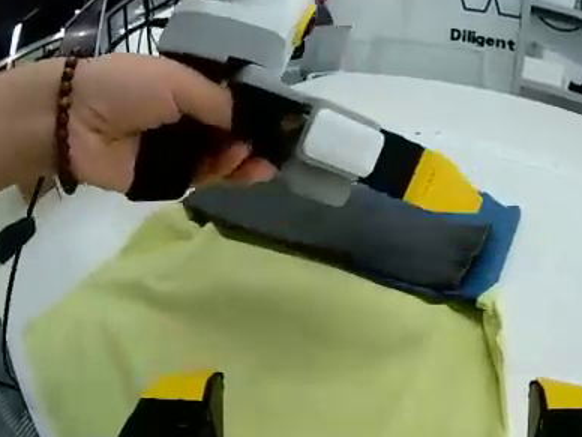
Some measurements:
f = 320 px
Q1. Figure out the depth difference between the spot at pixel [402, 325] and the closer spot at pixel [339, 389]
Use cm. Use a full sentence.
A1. The range offset of the spot at pixel [402, 325] beyond the spot at pixel [339, 389] is 2.8 cm.

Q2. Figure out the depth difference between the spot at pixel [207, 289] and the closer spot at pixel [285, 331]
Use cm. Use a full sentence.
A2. The range offset of the spot at pixel [207, 289] beyond the spot at pixel [285, 331] is 4.0 cm.

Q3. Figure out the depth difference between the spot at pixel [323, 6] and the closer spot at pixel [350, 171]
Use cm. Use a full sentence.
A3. The range offset of the spot at pixel [323, 6] beyond the spot at pixel [350, 171] is 208.6 cm.

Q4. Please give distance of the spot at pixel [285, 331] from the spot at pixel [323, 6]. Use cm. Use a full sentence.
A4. The 3D distance between the spot at pixel [285, 331] and the spot at pixel [323, 6] comes to 271.2 cm.

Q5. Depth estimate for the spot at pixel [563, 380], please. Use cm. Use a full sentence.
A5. The camera's distance to the spot at pixel [563, 380] comes out to 11.9 cm.

